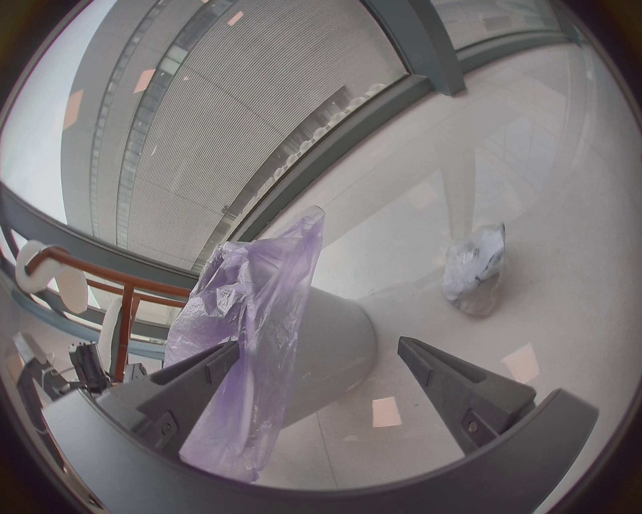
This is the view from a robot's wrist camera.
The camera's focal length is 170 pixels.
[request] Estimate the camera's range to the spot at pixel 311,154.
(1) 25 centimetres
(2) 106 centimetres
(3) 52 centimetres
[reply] 3
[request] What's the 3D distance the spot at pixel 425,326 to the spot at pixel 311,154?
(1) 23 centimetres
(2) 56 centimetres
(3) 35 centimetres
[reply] 2
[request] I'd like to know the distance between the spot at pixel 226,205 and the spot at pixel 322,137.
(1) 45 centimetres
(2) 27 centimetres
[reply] 1
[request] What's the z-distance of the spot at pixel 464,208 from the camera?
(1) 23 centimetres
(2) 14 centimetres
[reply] 1
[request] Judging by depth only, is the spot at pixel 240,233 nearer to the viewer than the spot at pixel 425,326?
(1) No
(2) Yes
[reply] 1
